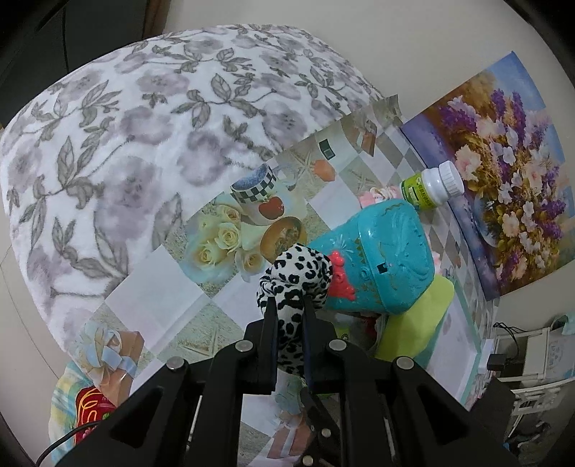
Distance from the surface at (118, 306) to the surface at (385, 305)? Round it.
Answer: 19 centimeters.
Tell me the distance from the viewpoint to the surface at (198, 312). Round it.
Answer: 15 centimeters.
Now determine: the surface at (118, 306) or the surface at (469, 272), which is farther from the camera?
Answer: The surface at (469, 272).
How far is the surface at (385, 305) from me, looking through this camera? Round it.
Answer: 13 centimeters.
